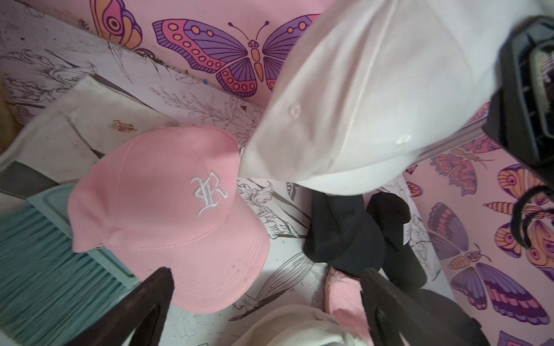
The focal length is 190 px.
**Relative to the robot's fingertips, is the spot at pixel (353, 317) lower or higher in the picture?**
Lower

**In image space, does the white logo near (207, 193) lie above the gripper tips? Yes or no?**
Yes

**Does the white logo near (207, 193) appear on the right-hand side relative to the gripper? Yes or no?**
No

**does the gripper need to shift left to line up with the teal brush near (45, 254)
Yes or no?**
Yes

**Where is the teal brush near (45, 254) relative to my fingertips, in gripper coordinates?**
Left by 0.197 m, down by 0.053 m and forward by 0.059 m

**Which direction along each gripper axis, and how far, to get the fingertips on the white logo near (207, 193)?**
Left by 0.066 m, down by 0.031 m and forward by 0.117 m

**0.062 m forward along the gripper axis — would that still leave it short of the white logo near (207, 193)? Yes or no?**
Yes

